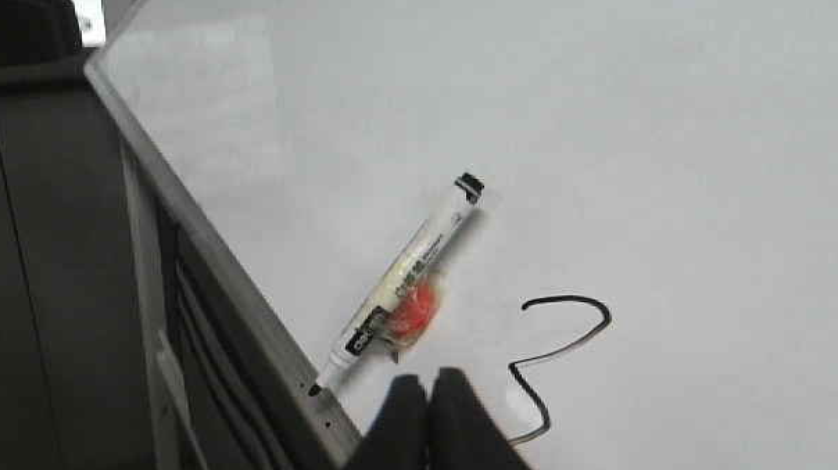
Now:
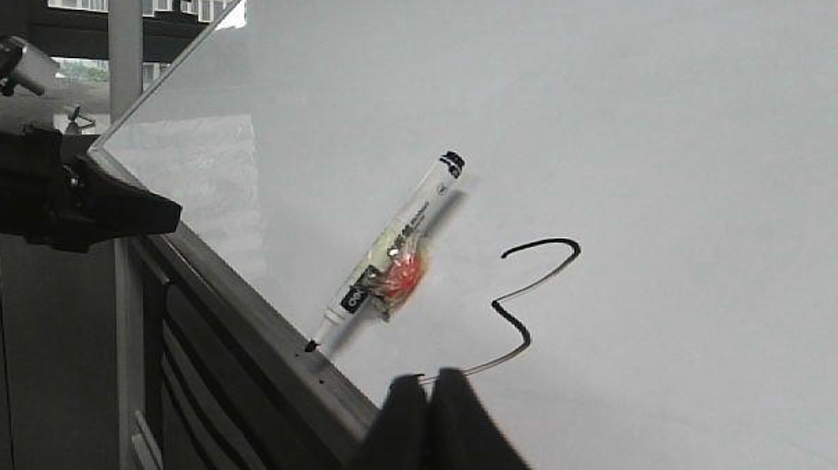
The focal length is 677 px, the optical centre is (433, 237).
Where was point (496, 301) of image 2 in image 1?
[513, 364]
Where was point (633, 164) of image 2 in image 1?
[679, 215]
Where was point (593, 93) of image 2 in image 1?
[637, 106]
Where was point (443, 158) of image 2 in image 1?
[459, 182]
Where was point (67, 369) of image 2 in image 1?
[88, 285]
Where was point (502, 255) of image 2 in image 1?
[523, 306]
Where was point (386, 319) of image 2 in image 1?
[395, 360]
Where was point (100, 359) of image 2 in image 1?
[120, 276]
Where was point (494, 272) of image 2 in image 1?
[513, 325]
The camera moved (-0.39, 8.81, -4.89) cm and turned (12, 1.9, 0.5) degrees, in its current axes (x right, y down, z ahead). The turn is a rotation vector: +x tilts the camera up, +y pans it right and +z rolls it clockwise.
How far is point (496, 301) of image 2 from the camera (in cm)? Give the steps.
Same point in image 1: (513, 364)
Lens distortion: small
Corrected for the turn = (513, 364) rotated by (-12, -1.9, -0.5) degrees = (496, 518)
Disparity in y = 518 - 301 = 217 px
Pixels from centre = 518 - 237 = 281 px
Depth = (focal length · move down - pixels from centre · move ahead) / disparity = (677 · 8.81 - 281 · (-4.89)) / 217 = (5964.37 - (-1374.09)) / 217 = 7338.46 / 217 = 33.8 cm
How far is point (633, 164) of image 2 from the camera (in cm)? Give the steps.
Same point in image 1: (679, 215)
Lens distortion: small
Corrected for the turn = (679, 215) rotated by (-12, -1.9, -0.5) degrees = (658, 355)
Disparity in y = 355 - 164 = 191 px
Pixels from centre = 355 - 237 = 118 px
Depth = (focal length · move down - pixels from centre · move ahead) / disparity = (677 · 8.81 - 118 · (-4.89)) / 191 = (5964.37 - (-577.02)) / 191 = 6541.39 / 191 = 34.2 cm
